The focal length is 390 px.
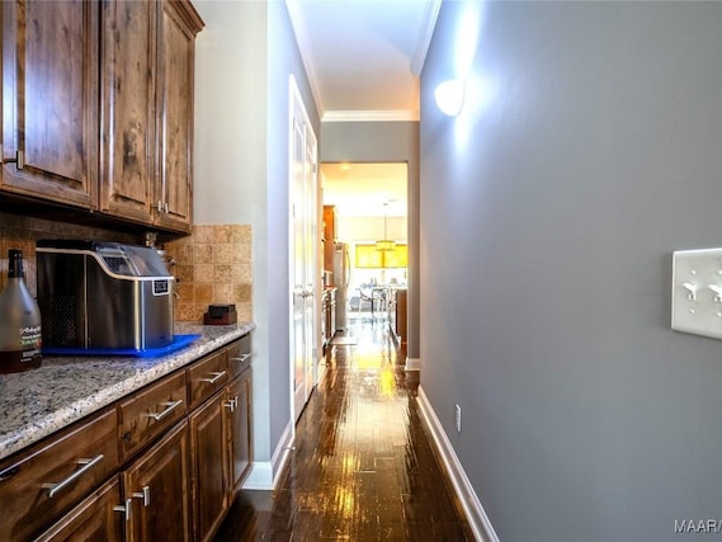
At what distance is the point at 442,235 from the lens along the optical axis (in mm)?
2506

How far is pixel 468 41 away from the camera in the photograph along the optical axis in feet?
6.28

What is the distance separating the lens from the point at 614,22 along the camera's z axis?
2.61ft

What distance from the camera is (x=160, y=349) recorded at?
130 cm

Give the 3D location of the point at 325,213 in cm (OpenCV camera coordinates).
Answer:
(-62, -99, 681)

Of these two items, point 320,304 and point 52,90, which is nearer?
point 52,90

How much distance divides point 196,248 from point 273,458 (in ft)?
4.01

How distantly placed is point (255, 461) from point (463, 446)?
3.54ft

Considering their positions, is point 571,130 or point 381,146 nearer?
point 571,130

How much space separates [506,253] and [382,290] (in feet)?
29.2

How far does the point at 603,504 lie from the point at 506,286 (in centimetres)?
72

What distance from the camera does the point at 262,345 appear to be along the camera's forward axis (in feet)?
6.78

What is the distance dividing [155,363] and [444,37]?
2.45 m

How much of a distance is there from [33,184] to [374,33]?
269 centimetres

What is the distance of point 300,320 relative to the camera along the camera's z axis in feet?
10.2

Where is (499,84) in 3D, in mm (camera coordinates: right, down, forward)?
(510, -690, 1473)

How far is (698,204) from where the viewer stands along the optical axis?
60cm

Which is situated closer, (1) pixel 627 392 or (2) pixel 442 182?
(1) pixel 627 392

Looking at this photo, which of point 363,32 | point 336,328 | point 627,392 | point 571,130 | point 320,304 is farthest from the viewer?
point 336,328

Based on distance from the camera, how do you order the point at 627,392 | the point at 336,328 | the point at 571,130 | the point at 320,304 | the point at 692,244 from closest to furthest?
the point at 692,244 < the point at 627,392 < the point at 571,130 < the point at 320,304 < the point at 336,328

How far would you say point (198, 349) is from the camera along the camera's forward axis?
137 cm

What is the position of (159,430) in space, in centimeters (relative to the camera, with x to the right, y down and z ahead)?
(-60, 47, 115)

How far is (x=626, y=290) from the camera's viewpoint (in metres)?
0.77
